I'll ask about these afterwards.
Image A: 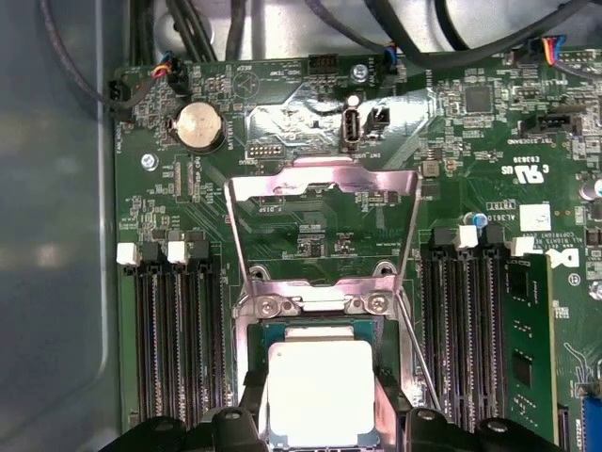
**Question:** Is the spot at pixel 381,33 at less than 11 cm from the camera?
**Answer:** nope

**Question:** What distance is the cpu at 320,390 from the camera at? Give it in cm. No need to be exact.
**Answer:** 15 cm

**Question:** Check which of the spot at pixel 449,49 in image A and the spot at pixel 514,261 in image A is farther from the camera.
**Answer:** the spot at pixel 449,49 in image A

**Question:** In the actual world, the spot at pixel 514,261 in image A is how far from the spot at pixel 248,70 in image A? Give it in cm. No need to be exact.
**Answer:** 14 cm

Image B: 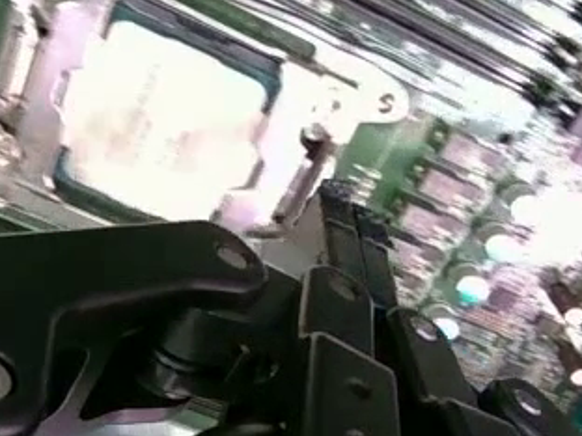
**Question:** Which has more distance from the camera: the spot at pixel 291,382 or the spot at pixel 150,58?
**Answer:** the spot at pixel 150,58

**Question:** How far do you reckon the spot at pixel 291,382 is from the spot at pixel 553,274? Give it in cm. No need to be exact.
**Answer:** 14 cm

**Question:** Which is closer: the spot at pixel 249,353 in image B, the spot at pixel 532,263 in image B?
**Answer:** the spot at pixel 249,353 in image B

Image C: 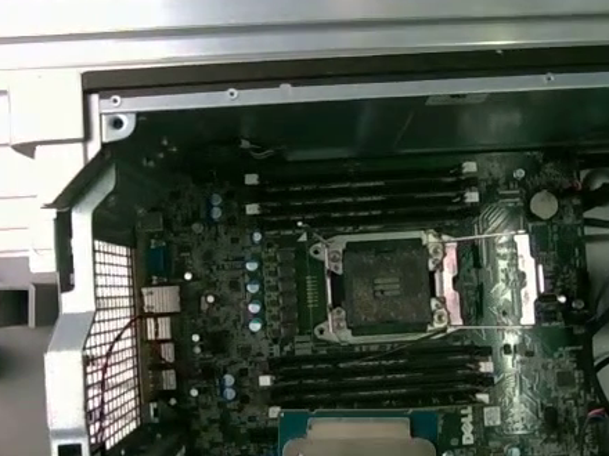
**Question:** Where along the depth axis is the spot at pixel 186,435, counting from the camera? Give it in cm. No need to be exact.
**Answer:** 36 cm

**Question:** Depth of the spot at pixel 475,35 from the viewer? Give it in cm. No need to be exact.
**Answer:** 42 cm

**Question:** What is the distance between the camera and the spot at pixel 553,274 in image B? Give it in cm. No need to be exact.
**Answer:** 21 cm

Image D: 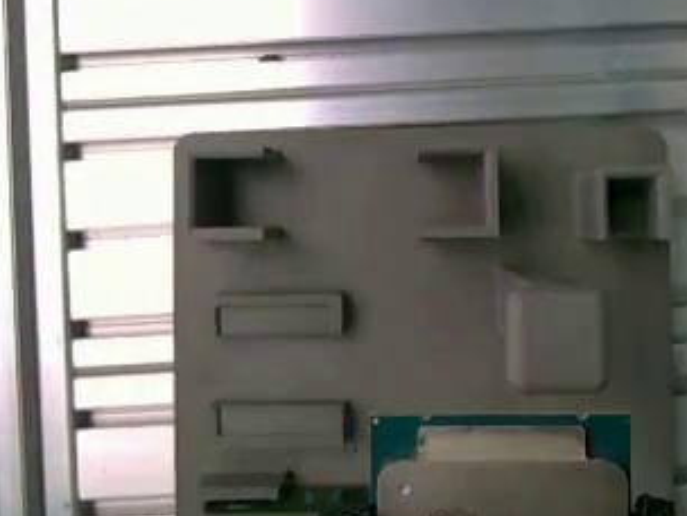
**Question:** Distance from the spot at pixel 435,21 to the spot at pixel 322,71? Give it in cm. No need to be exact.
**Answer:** 6 cm

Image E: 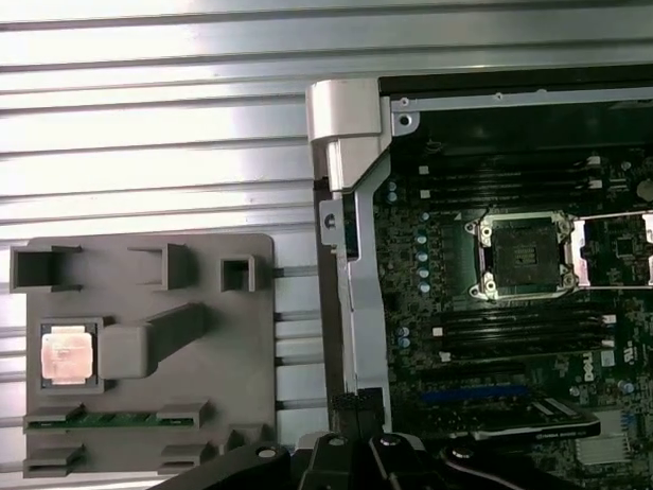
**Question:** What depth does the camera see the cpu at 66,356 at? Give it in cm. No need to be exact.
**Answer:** 35 cm

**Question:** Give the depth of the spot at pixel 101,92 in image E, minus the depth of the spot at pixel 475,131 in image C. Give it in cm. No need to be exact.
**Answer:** 6 cm

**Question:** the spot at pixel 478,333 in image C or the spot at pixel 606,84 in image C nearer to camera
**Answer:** the spot at pixel 606,84 in image C

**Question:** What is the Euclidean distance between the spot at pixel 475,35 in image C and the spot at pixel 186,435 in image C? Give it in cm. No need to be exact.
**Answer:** 36 cm

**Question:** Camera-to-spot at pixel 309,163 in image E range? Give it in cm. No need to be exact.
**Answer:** 39 cm

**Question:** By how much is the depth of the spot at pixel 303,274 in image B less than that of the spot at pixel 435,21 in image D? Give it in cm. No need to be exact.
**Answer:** 27 cm

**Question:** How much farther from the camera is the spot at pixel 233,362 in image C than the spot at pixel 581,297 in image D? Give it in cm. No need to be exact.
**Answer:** 12 cm

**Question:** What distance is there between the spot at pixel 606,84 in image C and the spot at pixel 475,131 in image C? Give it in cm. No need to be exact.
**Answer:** 9 cm

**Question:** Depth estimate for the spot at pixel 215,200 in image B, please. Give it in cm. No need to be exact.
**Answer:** 19 cm

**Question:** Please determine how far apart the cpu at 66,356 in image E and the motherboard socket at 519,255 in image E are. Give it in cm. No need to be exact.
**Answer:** 40 cm

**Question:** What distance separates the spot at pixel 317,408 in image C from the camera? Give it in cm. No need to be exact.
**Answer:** 37 cm

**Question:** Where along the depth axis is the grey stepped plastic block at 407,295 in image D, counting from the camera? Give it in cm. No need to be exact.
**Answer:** 40 cm

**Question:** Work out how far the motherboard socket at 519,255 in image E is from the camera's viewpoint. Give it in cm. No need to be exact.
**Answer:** 36 cm

